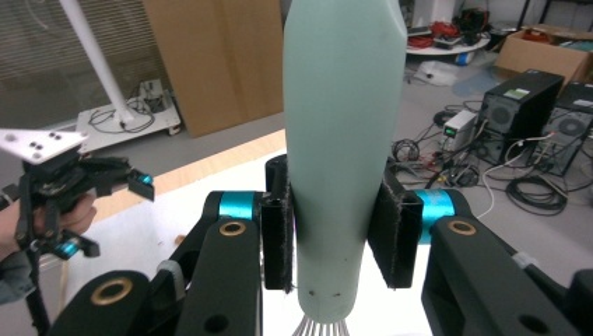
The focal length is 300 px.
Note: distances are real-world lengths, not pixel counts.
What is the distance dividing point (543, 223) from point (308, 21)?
5.135 ft

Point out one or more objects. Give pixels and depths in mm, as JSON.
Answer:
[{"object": "whisk handle", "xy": [343, 140], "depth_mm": 72}]

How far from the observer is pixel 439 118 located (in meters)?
1.91

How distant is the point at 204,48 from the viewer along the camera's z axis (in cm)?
176.0

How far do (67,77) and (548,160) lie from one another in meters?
3.07

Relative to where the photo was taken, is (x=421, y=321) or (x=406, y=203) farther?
(x=421, y=321)

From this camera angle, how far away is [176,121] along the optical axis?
2038mm

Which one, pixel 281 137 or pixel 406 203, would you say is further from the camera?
pixel 281 137

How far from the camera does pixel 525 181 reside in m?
1.41

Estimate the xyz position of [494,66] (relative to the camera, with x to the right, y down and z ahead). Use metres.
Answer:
(1.615, -0.828, 2.458)

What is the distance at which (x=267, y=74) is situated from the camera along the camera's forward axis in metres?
2.01

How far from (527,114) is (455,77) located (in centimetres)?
111.1

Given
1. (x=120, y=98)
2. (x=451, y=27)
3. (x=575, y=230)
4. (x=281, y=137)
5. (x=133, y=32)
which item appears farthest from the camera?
(x=451, y=27)

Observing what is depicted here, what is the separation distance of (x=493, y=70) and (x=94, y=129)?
3.02m

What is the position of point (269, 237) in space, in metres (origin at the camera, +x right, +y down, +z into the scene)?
(-0.007, 0.018, 0.080)

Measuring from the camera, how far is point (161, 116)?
6.877 ft

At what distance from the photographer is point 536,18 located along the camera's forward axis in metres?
2.52

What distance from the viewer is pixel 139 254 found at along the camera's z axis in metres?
0.51
